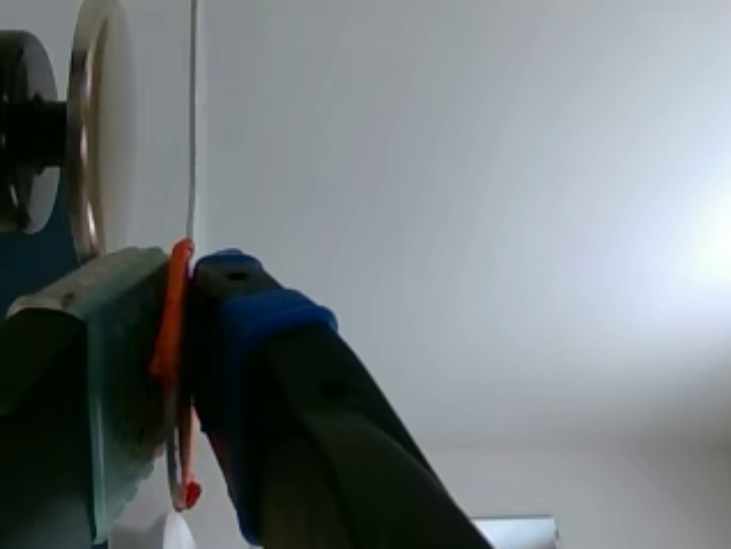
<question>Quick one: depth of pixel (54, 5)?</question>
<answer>1.16 m.</answer>
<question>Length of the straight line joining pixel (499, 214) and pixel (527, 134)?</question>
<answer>0.24 m.</answer>
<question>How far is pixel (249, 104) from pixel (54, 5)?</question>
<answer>0.35 m.</answer>
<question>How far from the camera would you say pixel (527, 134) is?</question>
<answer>1.53 m.</answer>
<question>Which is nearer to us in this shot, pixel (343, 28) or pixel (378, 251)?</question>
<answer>Pixel (343, 28).</answer>
